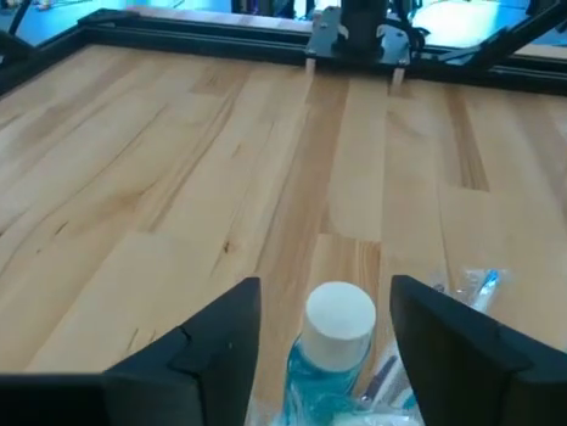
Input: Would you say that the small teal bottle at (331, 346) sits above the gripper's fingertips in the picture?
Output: no
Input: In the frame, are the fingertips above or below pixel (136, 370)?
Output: above
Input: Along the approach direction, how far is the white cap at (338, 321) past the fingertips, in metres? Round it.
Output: 0.01 metres
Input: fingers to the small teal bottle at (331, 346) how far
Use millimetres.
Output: 25 millimetres
